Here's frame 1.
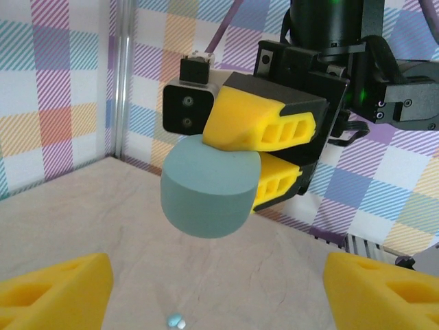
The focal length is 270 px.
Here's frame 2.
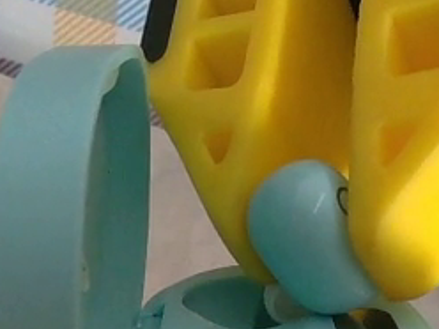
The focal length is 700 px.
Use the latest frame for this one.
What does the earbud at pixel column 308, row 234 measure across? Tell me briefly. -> The earbud at pixel column 308, row 234: about 0.01 meters.
